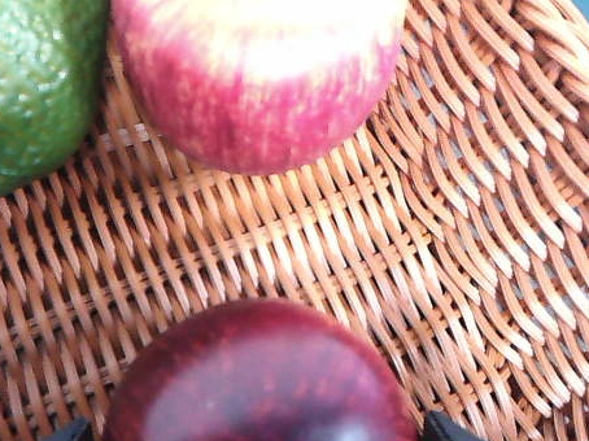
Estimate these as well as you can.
Query: Imagine someone sliding the wicker basket @ (458, 239) over to the red-and-yellow apple. Right or left, in the image?
Result: left
Query: Which way, closer to the camera or farther from it, must the red-and-yellow apple be carried to arrive at the wicker basket @ (458, 239)?
Result: farther
Query: To head to the wicker basket @ (458, 239), should the red-and-yellow apple move down or up in the image?
Result: down
